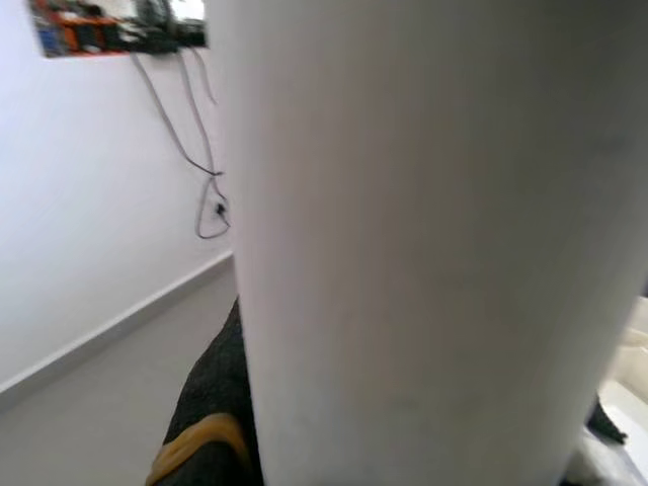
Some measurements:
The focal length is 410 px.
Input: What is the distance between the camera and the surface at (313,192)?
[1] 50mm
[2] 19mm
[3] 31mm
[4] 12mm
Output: [1]
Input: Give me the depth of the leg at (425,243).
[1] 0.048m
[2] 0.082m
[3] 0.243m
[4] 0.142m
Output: [1]
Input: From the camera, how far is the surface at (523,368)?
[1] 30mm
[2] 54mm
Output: [2]
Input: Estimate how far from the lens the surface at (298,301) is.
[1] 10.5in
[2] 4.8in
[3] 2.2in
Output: [3]
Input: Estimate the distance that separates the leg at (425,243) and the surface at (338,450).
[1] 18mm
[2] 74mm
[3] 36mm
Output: [3]
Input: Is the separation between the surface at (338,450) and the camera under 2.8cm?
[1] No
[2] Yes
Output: [1]
